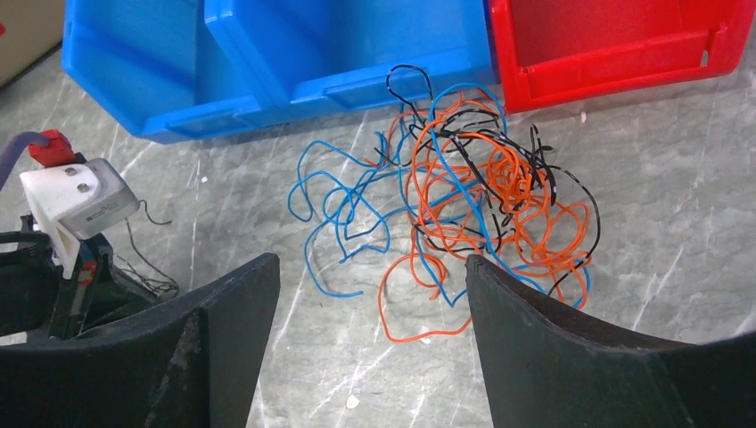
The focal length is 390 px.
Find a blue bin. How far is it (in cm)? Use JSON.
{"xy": [313, 49], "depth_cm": 31.0}
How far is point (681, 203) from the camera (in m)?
0.232
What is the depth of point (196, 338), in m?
0.084
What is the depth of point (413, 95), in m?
0.270
